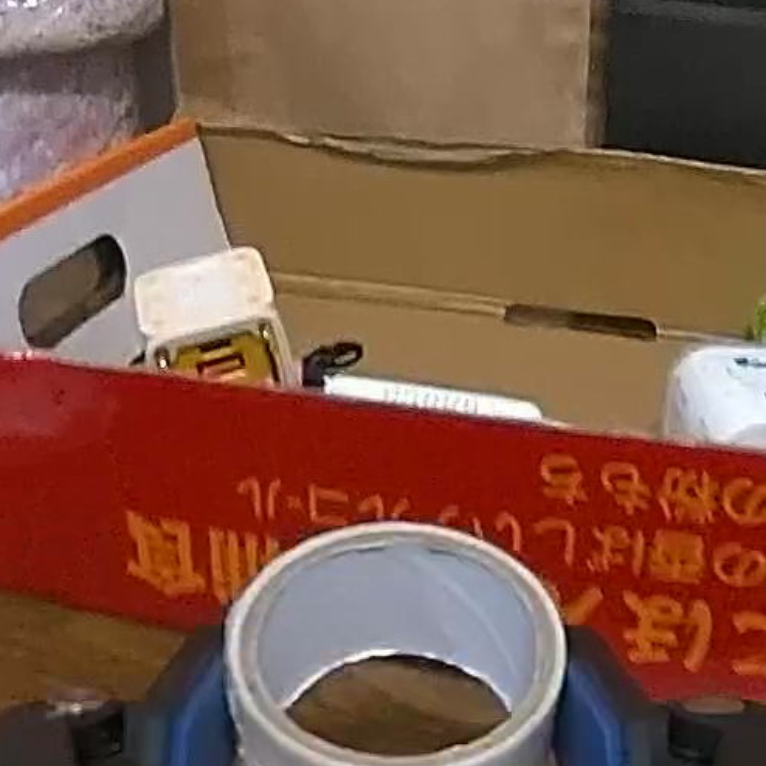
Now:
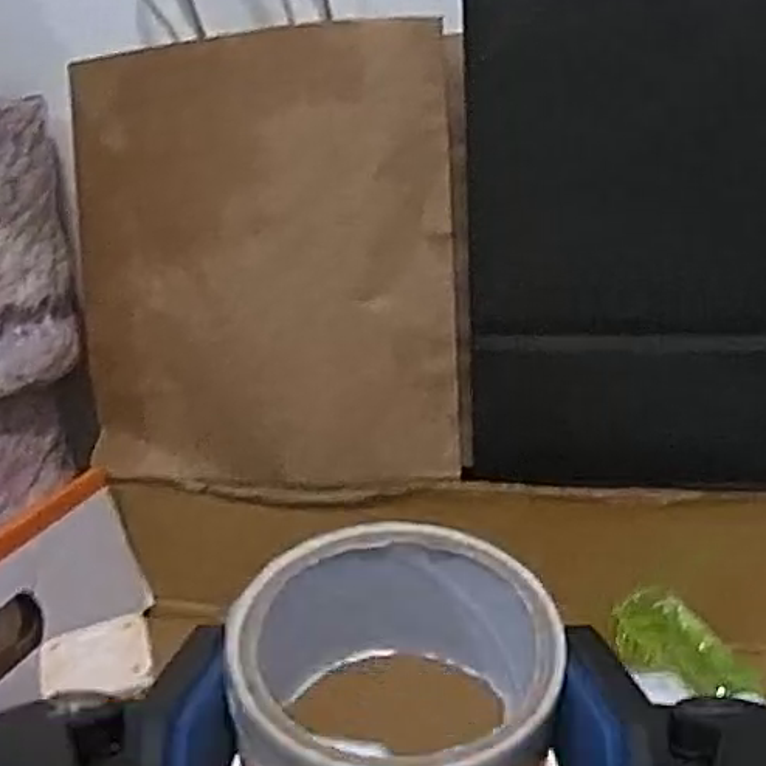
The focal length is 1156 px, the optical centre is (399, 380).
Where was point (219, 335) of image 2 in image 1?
out of view
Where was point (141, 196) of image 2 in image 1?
out of view
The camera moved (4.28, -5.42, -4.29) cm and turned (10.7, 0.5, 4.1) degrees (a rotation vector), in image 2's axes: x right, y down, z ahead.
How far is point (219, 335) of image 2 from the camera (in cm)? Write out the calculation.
Match in image 1: out of view, so can't triangulate
Estimated depth ≈ 56.8 cm
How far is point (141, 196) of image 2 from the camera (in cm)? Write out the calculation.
Match in image 1: out of view, so can't triangulate
Estimated depth ≈ 58.1 cm
